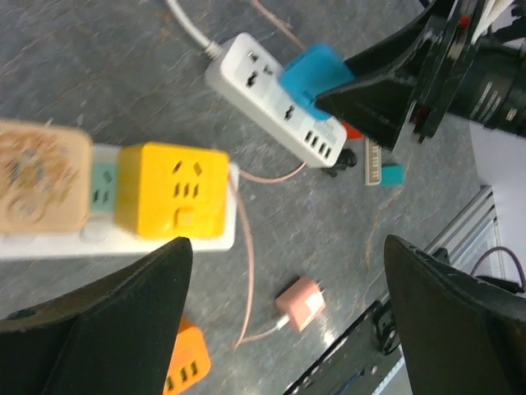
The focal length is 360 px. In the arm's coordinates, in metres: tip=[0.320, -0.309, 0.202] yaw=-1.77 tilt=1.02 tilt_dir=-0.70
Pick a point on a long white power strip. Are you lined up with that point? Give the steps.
Long white power strip: pixel (102, 239)
Spot straight below the gripper: (191, 223)
Offset right in the image ≈ -0.042 m
Offset up in the image ≈ -0.013 m
Image right, in the arm's axes = (cos(yaw), sin(yaw)) = (cos(-1.77), sin(-1.77)) = (-0.198, -0.980)
Image up, in the arm's axes = (-sin(yaw), cos(yaw)) = (0.980, -0.198)
Move = offset right × image right + offset up × image up = -0.042 × (-0.198, -0.980) + (-0.013) × (0.980, -0.198) = (-0.004, 0.044) m
Goal = tip + move = (0.320, -0.309) + (-0.004, 0.044) = (0.316, -0.265) m
Distance to move = √((-0.004)² + 0.044²) = 0.044 m
Lined up (within 0.02 m)? 0.044 ≥ 0.02, so no
